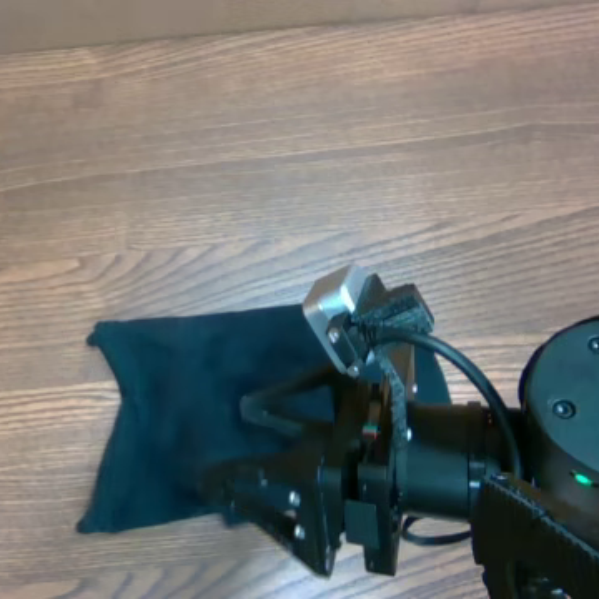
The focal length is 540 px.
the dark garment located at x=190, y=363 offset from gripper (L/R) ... Left 0.03 m.
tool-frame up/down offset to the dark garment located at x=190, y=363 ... Down 0.19 m.
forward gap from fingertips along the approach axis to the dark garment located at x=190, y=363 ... 0.34 m.
